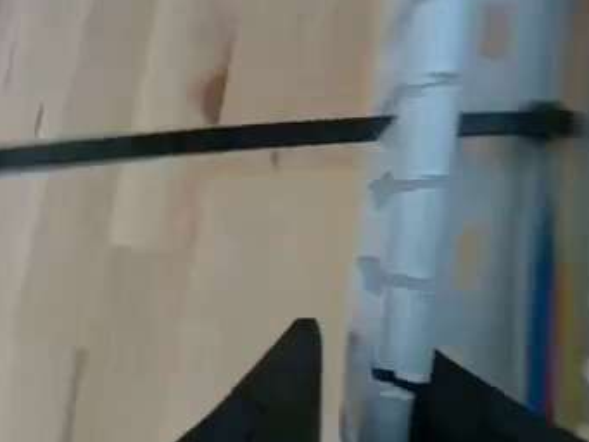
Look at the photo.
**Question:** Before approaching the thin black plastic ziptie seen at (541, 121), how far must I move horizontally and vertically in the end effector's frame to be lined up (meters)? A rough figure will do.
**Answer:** right 0.07, up 0.03

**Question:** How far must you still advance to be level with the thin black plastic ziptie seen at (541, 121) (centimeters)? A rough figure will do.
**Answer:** 10

